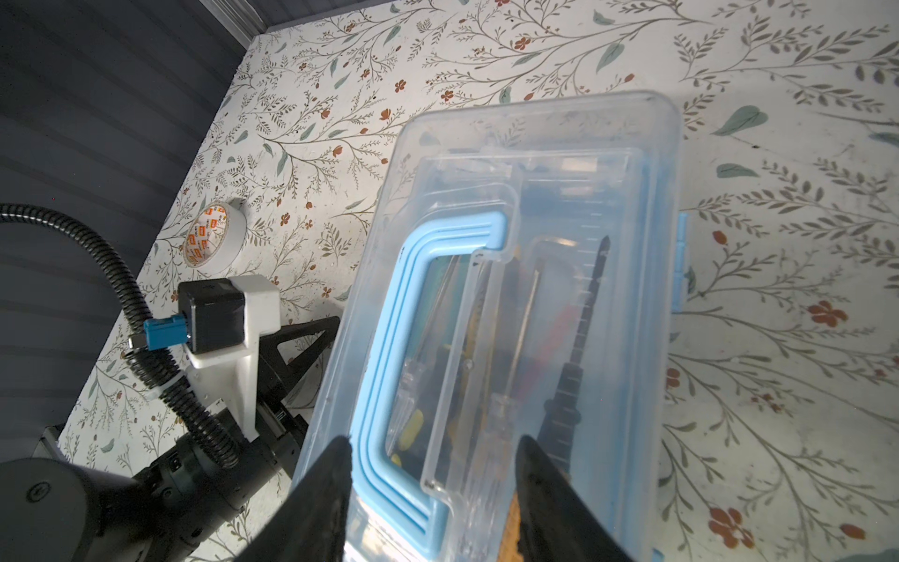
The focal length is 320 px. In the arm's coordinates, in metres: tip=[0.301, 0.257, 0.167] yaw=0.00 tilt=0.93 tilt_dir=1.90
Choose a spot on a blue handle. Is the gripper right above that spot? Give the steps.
Blue handle: at (389, 341)
Spot straight below the gripper: (516, 430)
Offset right in the image ≈ -0.035 m
Offset up in the image ≈ 0.041 m
Image right, in the arm's axes = (cos(yaw), sin(yaw)) = (cos(0.00), sin(0.00)) = (1.000, 0.000)
Image up, in the arm's axes = (-sin(yaw), cos(yaw)) = (0.000, 1.000)
Move = offset right × image right + offset up × image up = -0.035 × (1.000, 0.000) + 0.041 × (0.000, 1.000) = (-0.035, 0.041) m
Goal = tip + move = (0.301, 0.257) + (-0.035, 0.041) = (0.266, 0.298) m
Distance to move = √((-0.035)² + 0.041²) = 0.054 m
Lined up (within 0.02 m)? 0.054 ≥ 0.02, so no
